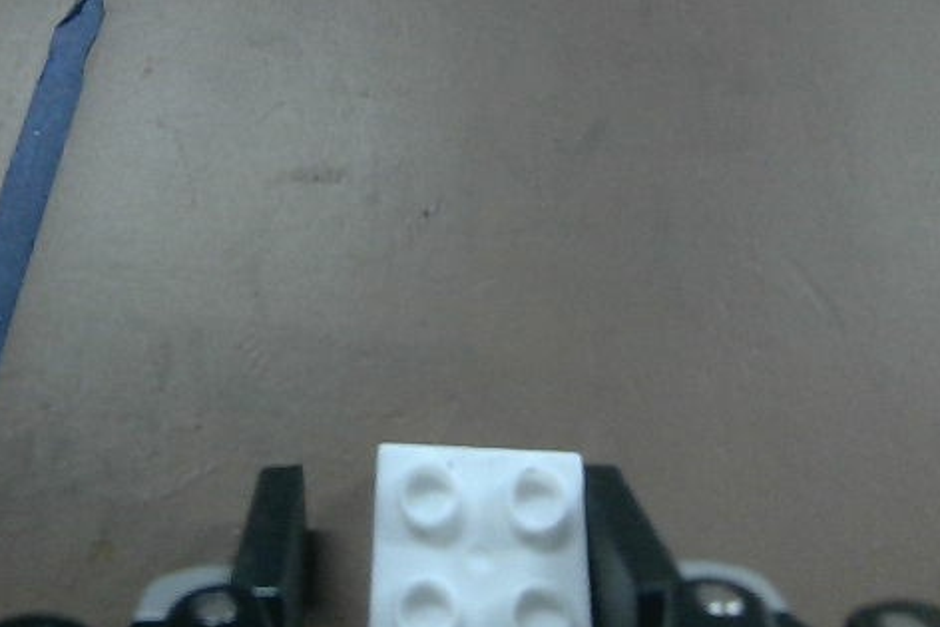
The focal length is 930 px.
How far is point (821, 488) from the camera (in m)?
0.162
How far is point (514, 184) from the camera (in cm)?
19.1
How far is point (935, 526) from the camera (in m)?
0.159
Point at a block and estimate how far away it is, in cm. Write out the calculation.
Position in the image: (478, 564)
Edges: (373, 554), (586, 554)
Span in the image = 586 - 373 = 213 px
Physical span ~ 3.2 cm
Depth = focal length * physical span / span in the image = 930 * 3.2 / 213 = 14.0 cm
